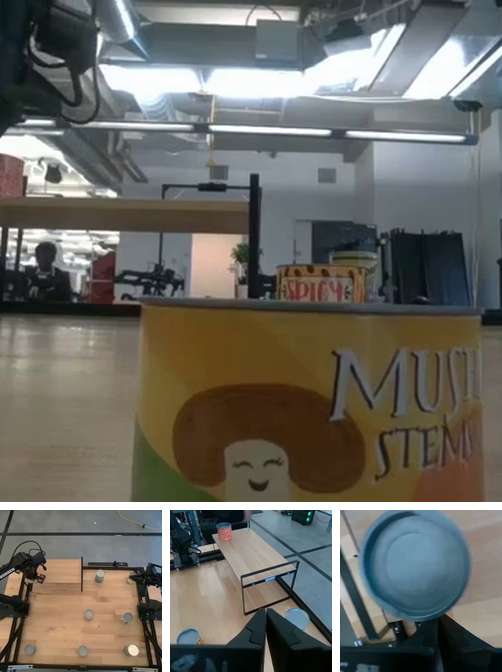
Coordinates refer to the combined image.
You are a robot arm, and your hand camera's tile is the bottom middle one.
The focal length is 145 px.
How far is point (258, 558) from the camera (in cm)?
54.3
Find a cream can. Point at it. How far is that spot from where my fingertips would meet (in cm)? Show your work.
Where the fingertips would meet: at (264, 614), depth ≈ 10.9 cm
Cream can: at (297, 618), depth ≈ 41.3 cm
Forward = object depth - fingertip depth = 41.3 - 10.9 = 30.4 cm
Right of the fingertips ≈ 12.3 cm
Down from the fingertips ≈ 6.2 cm
Distance = √(forward² + right² + down²) = √(30.4² + 12.3² + 6.2²) = 33.4 cm
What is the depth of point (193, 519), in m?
2.18
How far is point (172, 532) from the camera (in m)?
0.65
